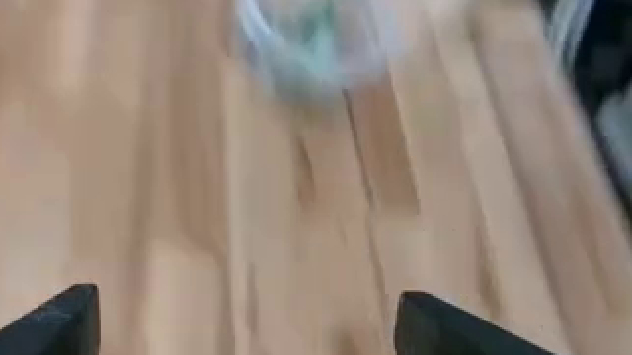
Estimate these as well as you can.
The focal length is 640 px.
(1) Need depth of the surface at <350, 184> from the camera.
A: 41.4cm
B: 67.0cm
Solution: A: 41.4cm
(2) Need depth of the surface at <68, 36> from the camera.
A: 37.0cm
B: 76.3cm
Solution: A: 37.0cm
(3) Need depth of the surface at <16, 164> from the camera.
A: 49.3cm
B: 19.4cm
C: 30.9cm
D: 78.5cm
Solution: C: 30.9cm
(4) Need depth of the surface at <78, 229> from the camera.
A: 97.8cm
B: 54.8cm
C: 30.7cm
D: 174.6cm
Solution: C: 30.7cm
